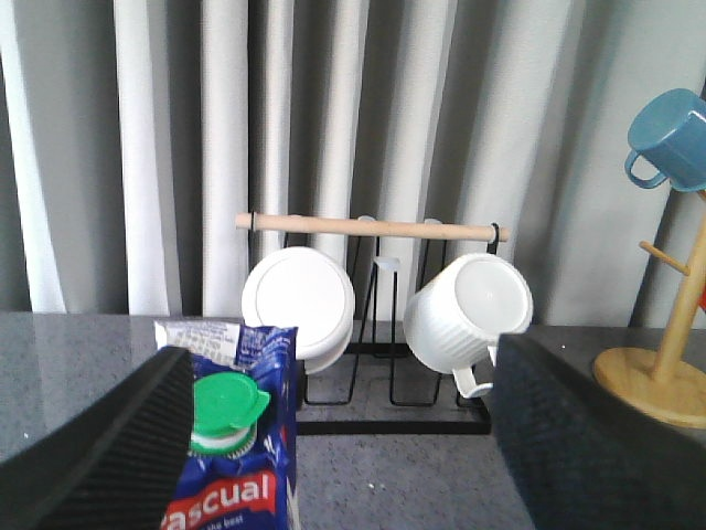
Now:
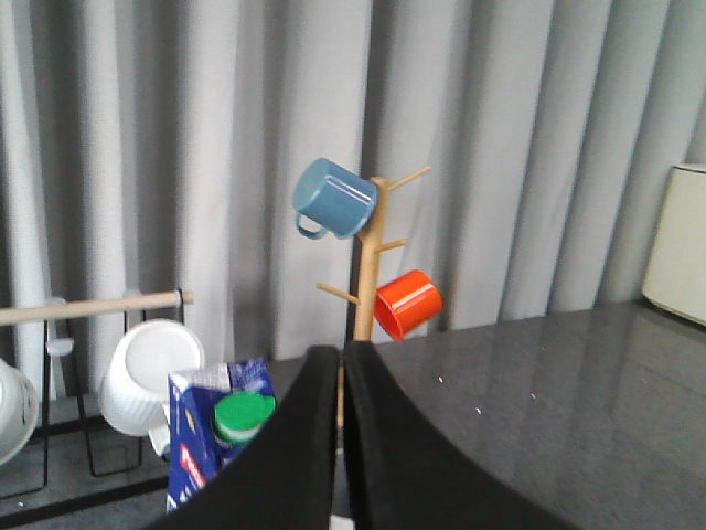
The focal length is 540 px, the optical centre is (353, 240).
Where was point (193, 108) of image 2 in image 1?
[515, 29]
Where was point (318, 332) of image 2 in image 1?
[603, 302]
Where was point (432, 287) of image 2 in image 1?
out of view
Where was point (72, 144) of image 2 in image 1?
[388, 65]
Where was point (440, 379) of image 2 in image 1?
out of view
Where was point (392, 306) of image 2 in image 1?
out of view
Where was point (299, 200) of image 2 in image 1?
[640, 139]
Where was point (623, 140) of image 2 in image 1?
out of view
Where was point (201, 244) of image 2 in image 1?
[495, 184]
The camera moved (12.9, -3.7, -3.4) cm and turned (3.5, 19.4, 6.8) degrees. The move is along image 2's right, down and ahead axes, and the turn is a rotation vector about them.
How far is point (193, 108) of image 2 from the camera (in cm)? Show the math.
Same point in image 1: (515, 29)
Lens distortion: small
Without the rotation = (515, 29) rotated by (-3.5, -19.4, -6.8) degrees = (304, 67)
Shift in x = 304 - 193 = 111 px
Pixels from centre = 304 - 353 = -49 px
Depth = (focal length * move right - pixels from centre * move ahead) / shift = (540 * 12.9 - (-49) * (-3.4)) / 111 = (6966 - 166.6) / 111 = 6799.4 / 111 = 61.3 cm
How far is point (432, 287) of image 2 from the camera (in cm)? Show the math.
Same point in image 1: out of view, so can't triangulate
Depth by eye: about 66.4 cm
